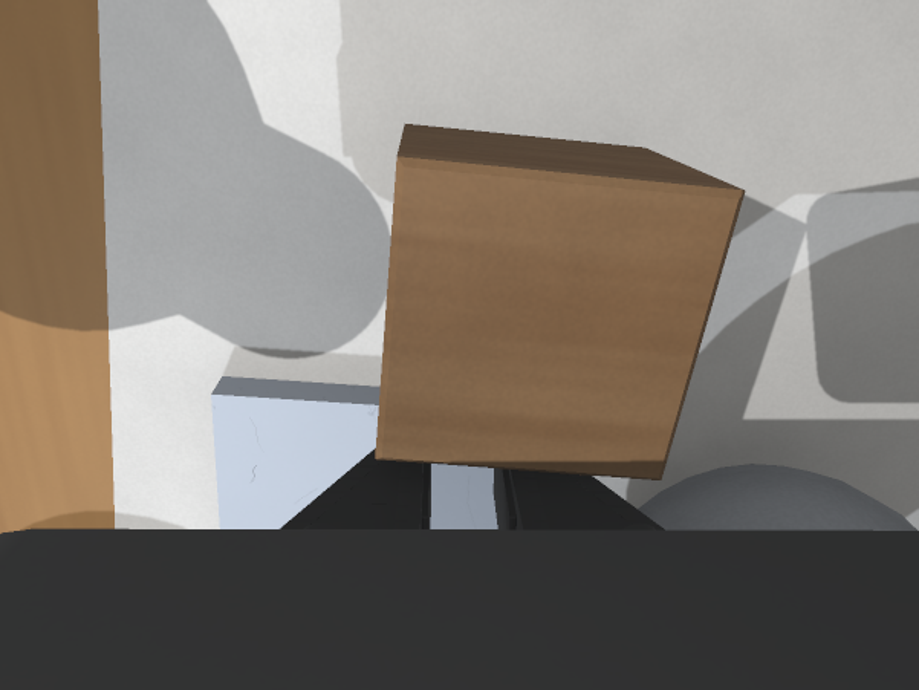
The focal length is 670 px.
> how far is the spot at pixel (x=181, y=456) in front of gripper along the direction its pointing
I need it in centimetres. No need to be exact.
2 centimetres
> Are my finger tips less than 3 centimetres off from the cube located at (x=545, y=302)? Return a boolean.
False
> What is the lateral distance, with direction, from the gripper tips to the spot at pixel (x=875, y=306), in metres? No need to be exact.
Right: 0.08 metres
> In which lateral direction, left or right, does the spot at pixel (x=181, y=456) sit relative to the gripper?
Left
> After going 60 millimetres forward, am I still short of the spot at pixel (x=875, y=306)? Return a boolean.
False
